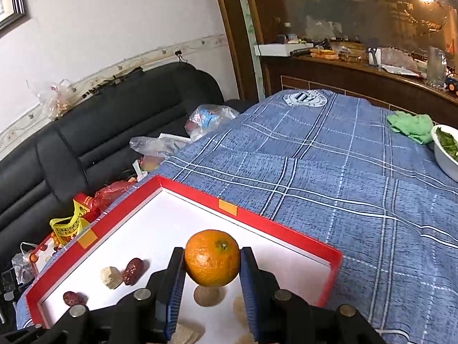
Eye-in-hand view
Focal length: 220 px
A grasp on the orange at (212,262) requires a jaw opening of about 28 millimetres.
The orange at (212,262) sits 103 millimetres from the camera.
